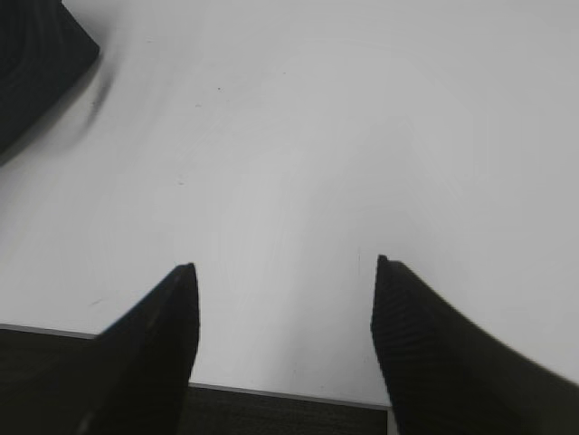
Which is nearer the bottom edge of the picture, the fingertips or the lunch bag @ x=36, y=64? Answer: The fingertips are closer to the bottom edge than the lunch bag @ x=36, y=64.
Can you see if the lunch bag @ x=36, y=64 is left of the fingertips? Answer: yes
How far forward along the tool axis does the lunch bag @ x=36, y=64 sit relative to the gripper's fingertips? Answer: Something like 12.7 in.
